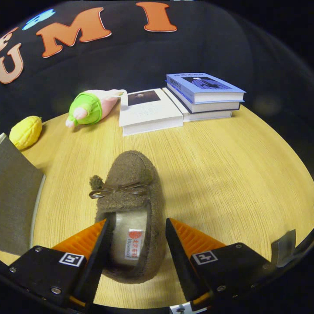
(1) how far away is the brown fuzzy shoe located at (129, 205) from the camera in this shot
No need to be exact.
Solution: Approximately 14 centimetres.
(2) Find the difference in distance from the camera, the point at (236, 116) versus the tabletop located at (225, 174). No need to be exact.
Solution: Approximately 14 centimetres.
(3) How far away from the viewer does the yellow toy located at (25, 132) sit? No need to be exact.
Solution: Approximately 36 centimetres.
(4) Work out how far the point at (27, 151) is from the camera's viewpoint. No need to be exact.
Solution: Approximately 39 centimetres.
(5) What is the distance between the camera and the point at (163, 84)? No need to be exact.
Solution: Approximately 62 centimetres.
(6) Please tell me the depth of the point at (132, 126) as seen from the camera. No need to be exact.
Solution: Approximately 35 centimetres.
(7) depth from camera for the point at (180, 162)
No need to be exact.
Solution: Approximately 28 centimetres.
(8) distance camera the point at (220, 75)
No need to be exact.
Solution: Approximately 60 centimetres.
